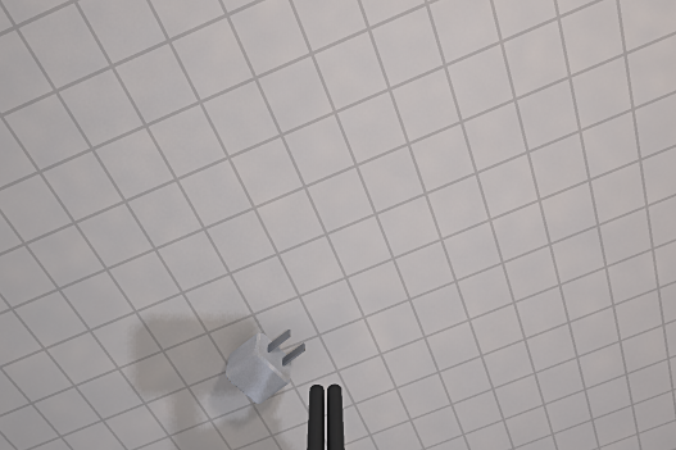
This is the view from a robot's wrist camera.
Input: With 4 centimetres more along my pointing direction, would I still be short of the charger? (yes/no)
Output: Yes
Input: Tell me how the hand must move, in its own frame, to be at point (x=575, y=182). I need it in cm.
Output: 14.0 centimetres right, 4.0 centimetres up and 12.3 centimetres forward
Input: Is the charger right of the gripper or left of it?
Output: Left
